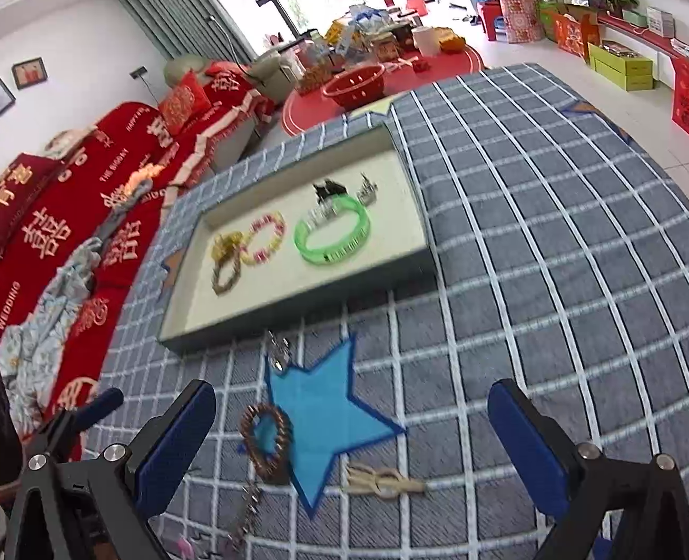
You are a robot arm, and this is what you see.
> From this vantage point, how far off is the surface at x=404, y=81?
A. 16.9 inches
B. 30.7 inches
B.
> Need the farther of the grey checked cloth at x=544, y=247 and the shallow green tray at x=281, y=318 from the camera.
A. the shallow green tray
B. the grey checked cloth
A.
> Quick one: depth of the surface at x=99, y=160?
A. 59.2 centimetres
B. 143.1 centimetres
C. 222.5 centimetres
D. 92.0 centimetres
B.
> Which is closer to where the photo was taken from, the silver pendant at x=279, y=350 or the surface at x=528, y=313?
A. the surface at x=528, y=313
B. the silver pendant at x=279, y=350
A.
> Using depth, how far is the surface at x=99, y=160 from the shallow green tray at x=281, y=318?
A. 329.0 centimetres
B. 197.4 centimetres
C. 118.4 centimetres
B.
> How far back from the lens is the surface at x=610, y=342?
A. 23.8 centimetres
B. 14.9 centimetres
B.
